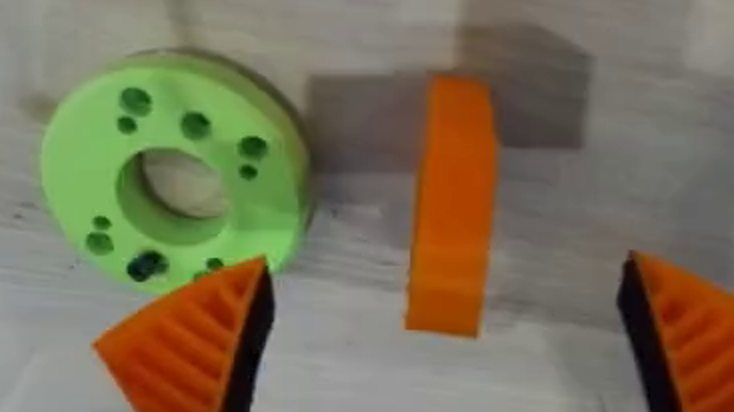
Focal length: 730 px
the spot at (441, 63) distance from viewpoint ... 24.4 centimeters
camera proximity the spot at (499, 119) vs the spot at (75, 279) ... the spot at (499, 119)
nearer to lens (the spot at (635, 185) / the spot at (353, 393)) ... the spot at (635, 185)
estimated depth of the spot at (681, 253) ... 27.0 centimeters
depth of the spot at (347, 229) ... 27.8 centimeters
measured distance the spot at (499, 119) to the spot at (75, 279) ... 17.8 centimeters
